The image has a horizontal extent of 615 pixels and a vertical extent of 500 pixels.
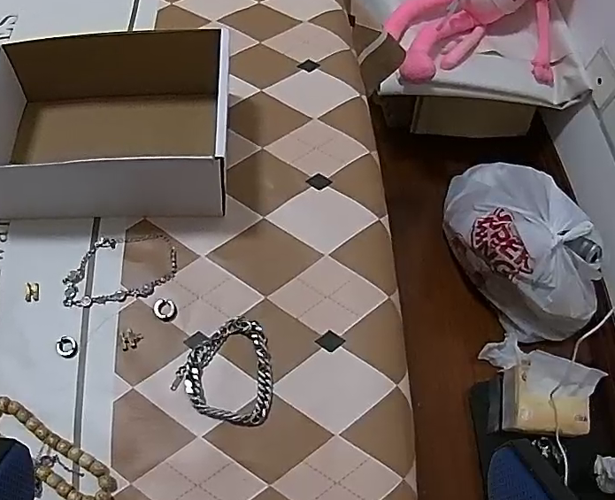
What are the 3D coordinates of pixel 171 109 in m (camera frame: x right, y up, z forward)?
(-0.106, 0.112, 0.412)

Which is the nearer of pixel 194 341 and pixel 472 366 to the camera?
pixel 194 341

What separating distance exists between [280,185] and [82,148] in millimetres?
155

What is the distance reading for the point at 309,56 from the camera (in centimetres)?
45.5

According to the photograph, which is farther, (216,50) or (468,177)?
(468,177)

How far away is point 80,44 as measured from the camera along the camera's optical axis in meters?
0.360

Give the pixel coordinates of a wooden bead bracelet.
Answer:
[66,452]

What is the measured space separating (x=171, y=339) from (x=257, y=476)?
0.333 ft

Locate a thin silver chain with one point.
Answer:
(124,271)

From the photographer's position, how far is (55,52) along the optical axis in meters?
0.363

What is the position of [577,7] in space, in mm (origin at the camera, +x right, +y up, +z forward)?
(458, 411, 775)

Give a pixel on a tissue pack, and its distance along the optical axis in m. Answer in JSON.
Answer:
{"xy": [544, 395], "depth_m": 0.700}

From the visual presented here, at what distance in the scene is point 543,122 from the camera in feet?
3.091

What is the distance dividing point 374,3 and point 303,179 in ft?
2.117

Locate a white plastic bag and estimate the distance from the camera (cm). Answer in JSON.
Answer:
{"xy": [522, 253], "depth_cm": 69.8}

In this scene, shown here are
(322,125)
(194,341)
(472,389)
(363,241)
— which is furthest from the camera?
(472,389)

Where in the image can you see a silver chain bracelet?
[230, 373]

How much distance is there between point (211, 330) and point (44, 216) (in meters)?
0.149

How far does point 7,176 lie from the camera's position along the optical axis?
0.308 metres

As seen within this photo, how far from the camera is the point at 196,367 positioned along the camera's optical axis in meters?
0.325

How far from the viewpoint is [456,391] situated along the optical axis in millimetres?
784

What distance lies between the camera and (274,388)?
32.8 cm
